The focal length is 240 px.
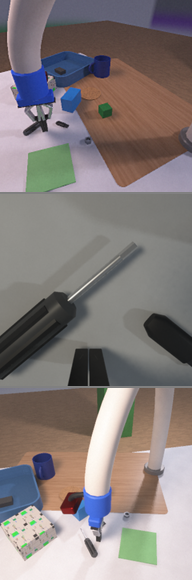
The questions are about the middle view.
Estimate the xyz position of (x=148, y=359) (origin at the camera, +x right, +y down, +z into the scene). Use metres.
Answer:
(0.033, 0.043, 0.150)

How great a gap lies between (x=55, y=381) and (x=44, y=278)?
0.066m

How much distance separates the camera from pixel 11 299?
140 mm

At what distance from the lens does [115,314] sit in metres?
0.143

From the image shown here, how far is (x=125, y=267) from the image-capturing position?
0.452 ft

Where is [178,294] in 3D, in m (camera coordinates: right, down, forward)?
(0.048, 0.003, 0.142)

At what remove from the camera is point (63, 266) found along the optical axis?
0.448ft

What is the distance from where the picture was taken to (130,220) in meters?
0.133

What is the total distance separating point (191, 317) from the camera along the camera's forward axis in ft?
0.476

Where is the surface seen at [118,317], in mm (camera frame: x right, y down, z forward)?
(14, 17, 144)

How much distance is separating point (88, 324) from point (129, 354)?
0.104 feet

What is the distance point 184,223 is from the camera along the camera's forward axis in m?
0.134

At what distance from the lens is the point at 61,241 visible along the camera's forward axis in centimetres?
13.4

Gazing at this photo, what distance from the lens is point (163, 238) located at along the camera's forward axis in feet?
0.444
